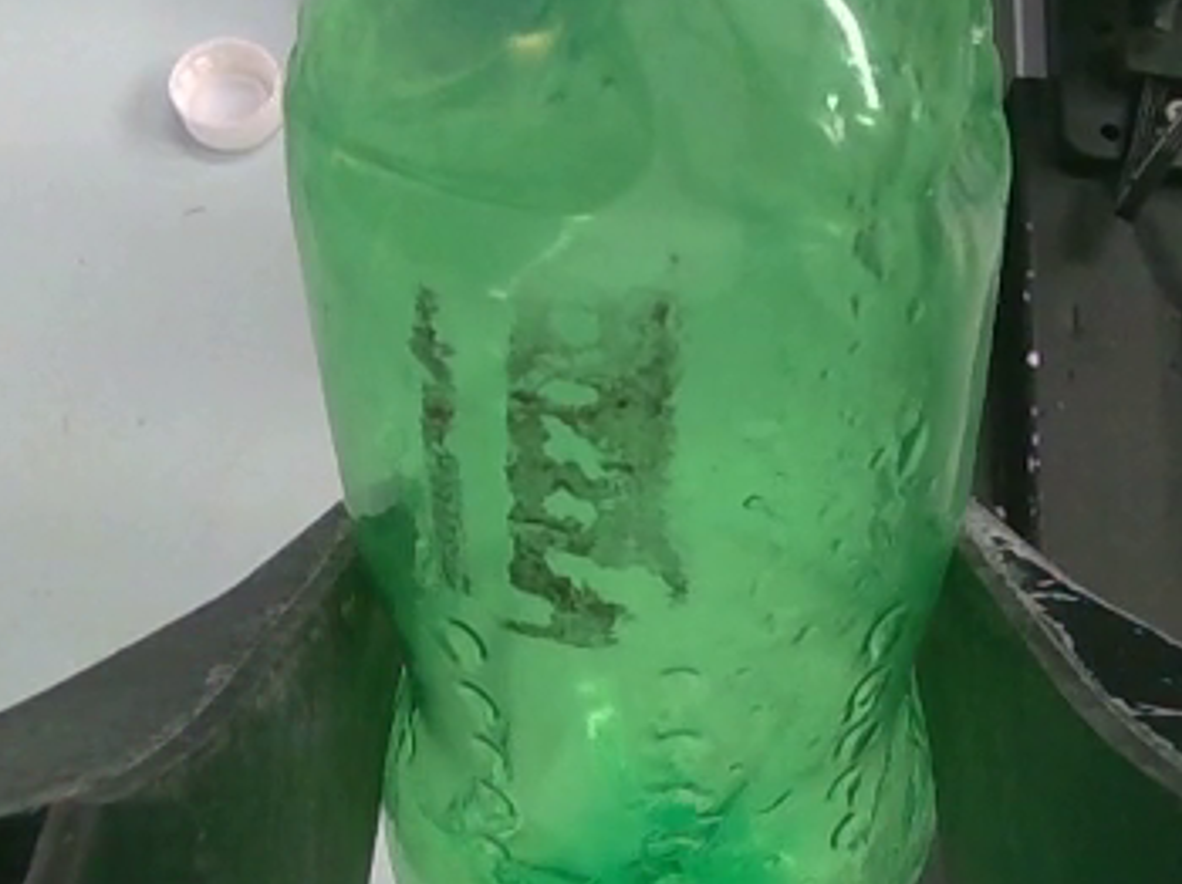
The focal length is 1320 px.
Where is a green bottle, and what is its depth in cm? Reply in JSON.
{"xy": [650, 140], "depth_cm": 9.1}
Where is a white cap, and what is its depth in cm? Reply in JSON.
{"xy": [231, 82], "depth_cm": 38.5}
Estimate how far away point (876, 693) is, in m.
0.124
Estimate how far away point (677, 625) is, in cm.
11.1
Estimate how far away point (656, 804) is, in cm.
12.2
